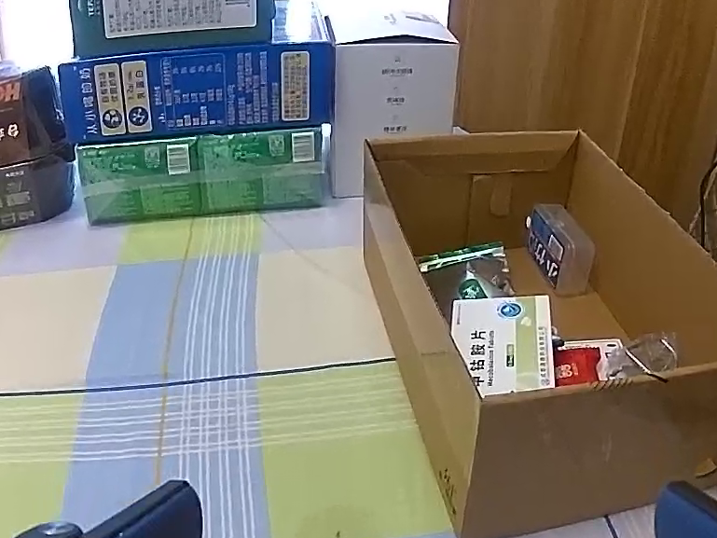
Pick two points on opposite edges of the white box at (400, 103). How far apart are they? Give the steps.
Real size: about 12.9 cm
Edge pixels: (335, 105), (454, 102)
Size in pixels = sqrt((454 - 335)^2 + (105 - 102)^2) = 119 px
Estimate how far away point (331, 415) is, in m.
0.516
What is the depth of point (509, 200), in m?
0.668
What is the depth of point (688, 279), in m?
0.504
